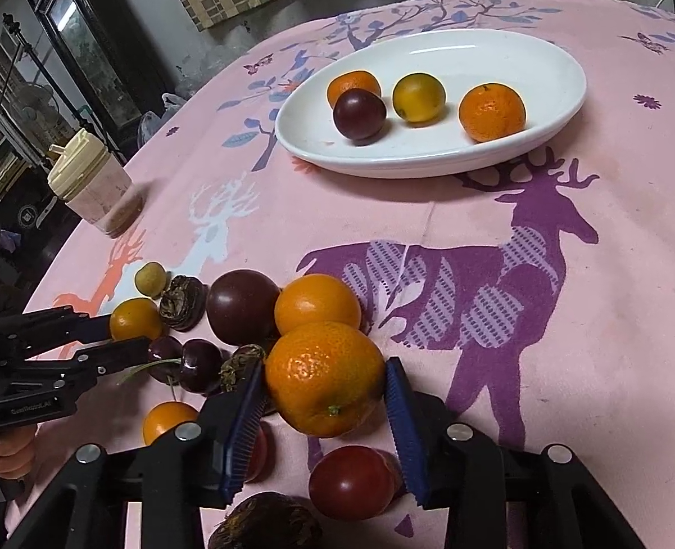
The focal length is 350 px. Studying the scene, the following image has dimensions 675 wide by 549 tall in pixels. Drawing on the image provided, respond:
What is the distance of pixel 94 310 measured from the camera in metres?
0.273

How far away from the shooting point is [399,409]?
92 mm

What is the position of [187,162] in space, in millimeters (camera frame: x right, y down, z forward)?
(-178, -135, 373)

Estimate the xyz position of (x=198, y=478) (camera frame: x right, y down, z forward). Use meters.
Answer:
(-0.030, 0.045, 0.062)

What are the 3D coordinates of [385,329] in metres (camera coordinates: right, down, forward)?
(0.022, 0.026, 0.158)

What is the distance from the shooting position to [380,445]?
128 millimetres

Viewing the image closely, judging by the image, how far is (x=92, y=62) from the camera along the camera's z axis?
112.2 centimetres

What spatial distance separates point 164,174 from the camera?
1.254ft

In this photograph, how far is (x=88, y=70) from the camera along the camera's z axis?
1180mm

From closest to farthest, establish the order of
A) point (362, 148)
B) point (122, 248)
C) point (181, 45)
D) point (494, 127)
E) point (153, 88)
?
1. point (494, 127)
2. point (362, 148)
3. point (122, 248)
4. point (181, 45)
5. point (153, 88)

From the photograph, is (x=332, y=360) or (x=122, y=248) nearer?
(x=332, y=360)

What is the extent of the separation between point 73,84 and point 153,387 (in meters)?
2.121

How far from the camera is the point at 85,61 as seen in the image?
112.8cm

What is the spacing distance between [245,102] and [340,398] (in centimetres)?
44.5

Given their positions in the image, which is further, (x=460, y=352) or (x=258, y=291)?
(x=258, y=291)

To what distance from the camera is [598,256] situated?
5.18 inches

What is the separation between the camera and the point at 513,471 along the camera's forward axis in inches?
2.54

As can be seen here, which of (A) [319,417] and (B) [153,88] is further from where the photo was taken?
(B) [153,88]

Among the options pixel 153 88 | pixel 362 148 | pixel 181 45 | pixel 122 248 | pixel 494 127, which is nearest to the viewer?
pixel 494 127

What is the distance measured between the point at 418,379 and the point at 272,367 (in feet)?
0.211

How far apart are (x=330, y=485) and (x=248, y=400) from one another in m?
0.045

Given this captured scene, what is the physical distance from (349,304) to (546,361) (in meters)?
0.088

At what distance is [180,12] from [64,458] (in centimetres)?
158.8
